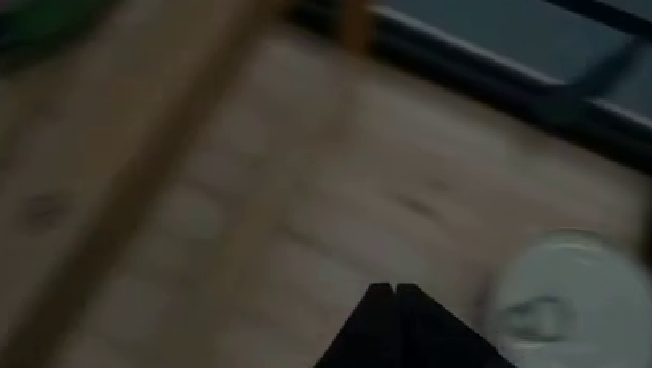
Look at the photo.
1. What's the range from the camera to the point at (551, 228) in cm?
29.5 centimetres
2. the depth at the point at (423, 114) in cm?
32.5 centimetres
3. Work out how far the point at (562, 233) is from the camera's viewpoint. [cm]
28.7 centimetres
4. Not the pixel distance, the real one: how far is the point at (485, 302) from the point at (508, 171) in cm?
8.3 centimetres
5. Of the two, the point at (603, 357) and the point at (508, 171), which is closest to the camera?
the point at (603, 357)
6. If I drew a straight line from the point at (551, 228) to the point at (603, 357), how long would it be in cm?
8.1 centimetres
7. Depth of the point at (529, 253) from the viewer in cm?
27.4 centimetres
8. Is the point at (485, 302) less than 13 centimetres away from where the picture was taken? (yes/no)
no
